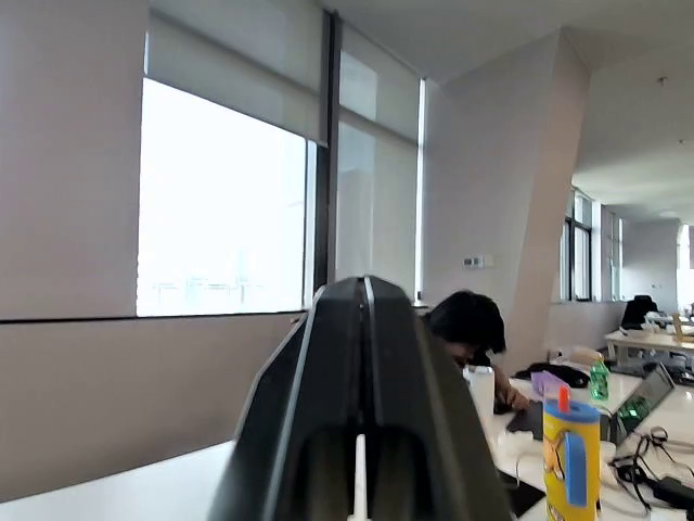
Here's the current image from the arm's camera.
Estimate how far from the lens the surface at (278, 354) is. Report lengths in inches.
Maybe 2.6 inches.
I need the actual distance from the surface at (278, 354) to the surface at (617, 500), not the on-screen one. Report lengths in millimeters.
Just about 894 millimeters.
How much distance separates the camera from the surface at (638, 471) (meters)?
0.707 meters or so.
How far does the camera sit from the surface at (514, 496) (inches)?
Roughly 25.6 inches from the viewpoint.
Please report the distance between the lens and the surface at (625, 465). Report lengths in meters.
Estimated at 0.730 meters.
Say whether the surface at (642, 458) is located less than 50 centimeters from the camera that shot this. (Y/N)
N
